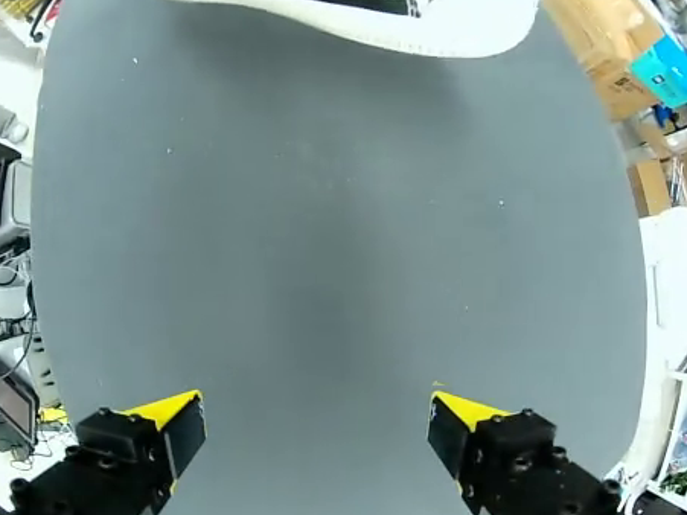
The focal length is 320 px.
If you stretched a string from pixel (57,224) straight to pixel (279,241), how long would it be?
[A] 132 mm
[B] 204 mm
[B]
If you stretched a string from pixel (550,278) straight to pixel (313,64), how long would it be?
[A] 199 mm
[B] 294 mm
[B]
If you stretched a string from pixel (322,451) straight to pixel (83,111), how long would it be?
[A] 373 mm
[B] 574 mm
[A]
